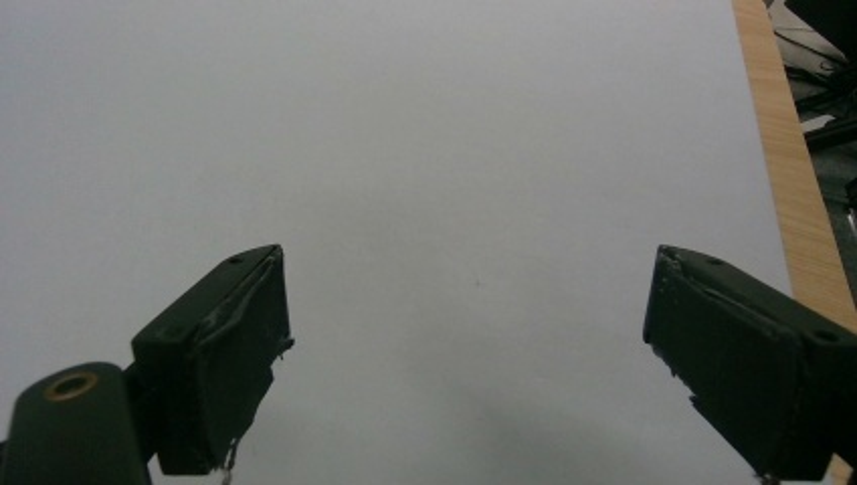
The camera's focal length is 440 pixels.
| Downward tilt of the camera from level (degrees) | 54 degrees |
